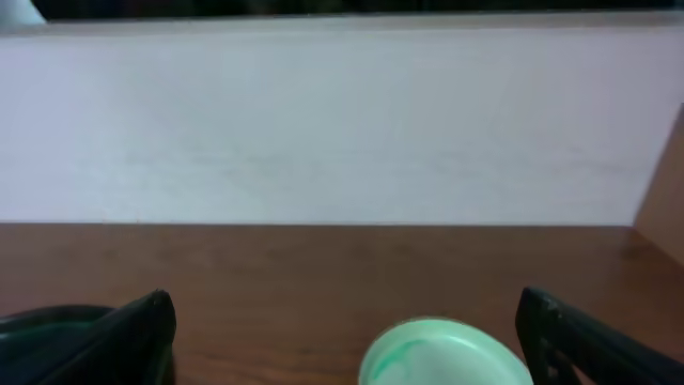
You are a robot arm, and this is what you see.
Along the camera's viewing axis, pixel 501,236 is 25.7 inches out.
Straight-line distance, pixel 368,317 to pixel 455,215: 12.1 inches.
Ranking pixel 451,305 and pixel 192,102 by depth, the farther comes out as pixel 192,102.
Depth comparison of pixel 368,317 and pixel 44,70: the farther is pixel 44,70.
